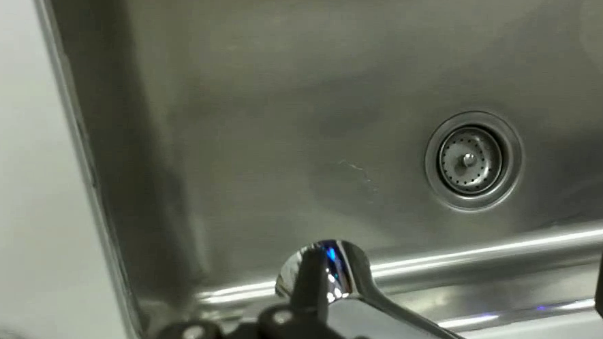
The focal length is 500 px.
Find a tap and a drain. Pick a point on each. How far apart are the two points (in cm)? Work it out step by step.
Tap: at (309, 265), depth: about 14.1 cm
Drain: at (473, 151), depth: about 58.7 cm
Offset across the image: about 16.6 cm
Depth offset = 58.7 - 14.1 = 44.6 cm
Total distance = sqrt(offset across the image^2 + depth offset^2) = sqrt(16.6^2 + 44.6^2) = 47.6 cm
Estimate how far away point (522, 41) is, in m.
0.56
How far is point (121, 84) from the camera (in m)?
0.50
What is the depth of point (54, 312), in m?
0.45
